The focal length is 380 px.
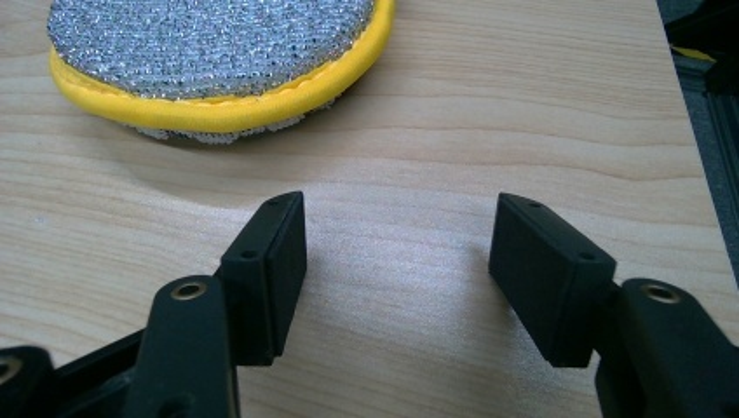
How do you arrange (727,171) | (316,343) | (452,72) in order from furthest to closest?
(727,171) > (452,72) > (316,343)

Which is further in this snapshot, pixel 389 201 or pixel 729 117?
pixel 729 117

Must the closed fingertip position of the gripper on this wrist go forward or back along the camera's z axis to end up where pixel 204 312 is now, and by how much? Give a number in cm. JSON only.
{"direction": "back", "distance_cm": 5.4}

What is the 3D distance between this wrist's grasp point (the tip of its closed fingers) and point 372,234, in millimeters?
8

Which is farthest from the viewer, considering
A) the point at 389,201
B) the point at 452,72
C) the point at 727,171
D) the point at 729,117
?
the point at 729,117

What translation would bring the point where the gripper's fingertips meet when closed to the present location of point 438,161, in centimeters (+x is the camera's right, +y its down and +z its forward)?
(1.5, -2.5, 1.5)

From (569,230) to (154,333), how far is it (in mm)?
77

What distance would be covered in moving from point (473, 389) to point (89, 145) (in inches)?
5.69

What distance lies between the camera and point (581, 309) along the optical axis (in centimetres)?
6.9

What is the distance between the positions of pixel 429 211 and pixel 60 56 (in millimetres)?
124

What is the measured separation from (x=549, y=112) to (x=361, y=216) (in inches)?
3.21

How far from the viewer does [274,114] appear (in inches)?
4.33

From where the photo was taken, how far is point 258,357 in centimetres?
7.2

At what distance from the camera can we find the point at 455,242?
11.3 centimetres

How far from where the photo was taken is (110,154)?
0.13 m

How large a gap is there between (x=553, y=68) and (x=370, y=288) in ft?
0.38

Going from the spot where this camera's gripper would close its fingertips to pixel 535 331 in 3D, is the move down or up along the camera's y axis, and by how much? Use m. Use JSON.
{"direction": "down", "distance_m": 0.017}

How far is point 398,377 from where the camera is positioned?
96mm

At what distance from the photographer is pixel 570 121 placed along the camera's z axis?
13.7 centimetres

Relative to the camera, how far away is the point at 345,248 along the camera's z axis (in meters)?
0.11

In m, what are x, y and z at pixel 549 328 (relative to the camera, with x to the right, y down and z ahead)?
(0.035, 0.023, 0.073)

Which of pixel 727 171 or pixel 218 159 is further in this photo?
pixel 727 171

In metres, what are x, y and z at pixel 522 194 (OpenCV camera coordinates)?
(0.050, -0.005, 0.122)

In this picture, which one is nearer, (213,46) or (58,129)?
(213,46)

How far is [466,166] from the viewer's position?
0.415 ft

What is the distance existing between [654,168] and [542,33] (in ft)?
0.24

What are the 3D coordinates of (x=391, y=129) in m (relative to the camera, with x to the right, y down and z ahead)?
(0.008, -0.028, 0.134)
